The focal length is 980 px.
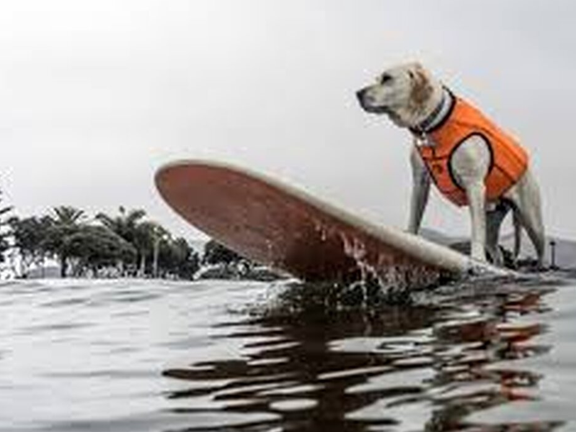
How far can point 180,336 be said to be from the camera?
5186 millimetres

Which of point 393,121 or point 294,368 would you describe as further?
point 393,121

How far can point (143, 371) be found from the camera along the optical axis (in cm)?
422

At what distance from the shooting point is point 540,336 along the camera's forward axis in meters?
4.32

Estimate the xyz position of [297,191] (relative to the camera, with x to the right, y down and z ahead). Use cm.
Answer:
(6, -15, 587)

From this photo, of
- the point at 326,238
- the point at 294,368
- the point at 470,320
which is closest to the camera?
the point at 294,368

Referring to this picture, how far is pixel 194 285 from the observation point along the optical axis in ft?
27.5

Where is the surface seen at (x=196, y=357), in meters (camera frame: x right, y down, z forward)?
(-0.41, 0.64, 4.46)

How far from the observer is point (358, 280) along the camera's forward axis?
21.7 ft

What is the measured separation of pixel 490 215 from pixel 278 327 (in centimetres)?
350

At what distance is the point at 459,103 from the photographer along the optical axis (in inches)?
297

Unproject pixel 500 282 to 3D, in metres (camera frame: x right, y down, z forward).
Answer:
(1.35, 0.42, 6.32)

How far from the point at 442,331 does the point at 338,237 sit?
171 centimetres

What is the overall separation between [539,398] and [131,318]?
3.69m

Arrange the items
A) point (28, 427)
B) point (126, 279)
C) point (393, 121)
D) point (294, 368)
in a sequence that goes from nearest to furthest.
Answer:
point (28, 427), point (294, 368), point (393, 121), point (126, 279)

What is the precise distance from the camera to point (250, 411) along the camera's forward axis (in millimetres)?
3165

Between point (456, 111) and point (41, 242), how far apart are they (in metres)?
31.0

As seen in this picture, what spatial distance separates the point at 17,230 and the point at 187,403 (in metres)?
38.2

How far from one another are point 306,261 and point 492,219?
202 centimetres

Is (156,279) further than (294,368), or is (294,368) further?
(156,279)

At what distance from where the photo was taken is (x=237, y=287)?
8.07m

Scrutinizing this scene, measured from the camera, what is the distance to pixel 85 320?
6.49 meters

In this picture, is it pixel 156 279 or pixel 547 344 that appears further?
pixel 156 279
